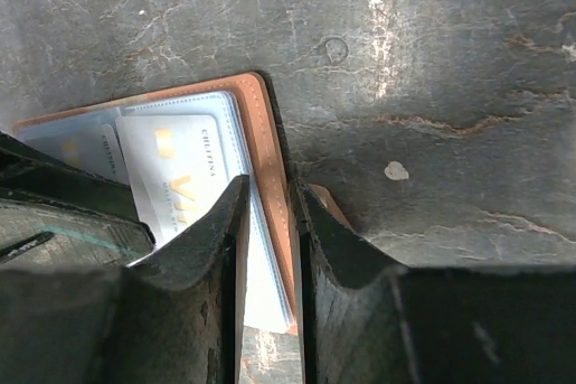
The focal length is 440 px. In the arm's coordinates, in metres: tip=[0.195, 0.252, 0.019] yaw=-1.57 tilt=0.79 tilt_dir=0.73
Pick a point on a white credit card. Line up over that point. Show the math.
White credit card: pixel (172, 151)
Going straight down, the gripper lands at: (279, 180)
Error right in the image: about -0.047 m
Error up in the image: about 0.003 m
Image right, in the arm's axes = (cos(yaw), sin(yaw)) = (cos(-1.57), sin(-1.57)) = (0.001, -1.000)
Image up, in the arm's axes = (-sin(yaw), cos(yaw)) = (1.000, 0.001)
Move = error right * image right + error up * image up = -0.047 * (0.001, -1.000) + 0.003 * (1.000, 0.001) = (0.003, 0.047) m
Target = tip + move = (0.195, 0.252) + (0.003, 0.047) = (0.198, 0.299) m
Distance to move = sqrt(0.003^2 + 0.047^2) = 0.047 m
Lined up before the move (within 0.02 m)? 0.047 >= 0.02, so no
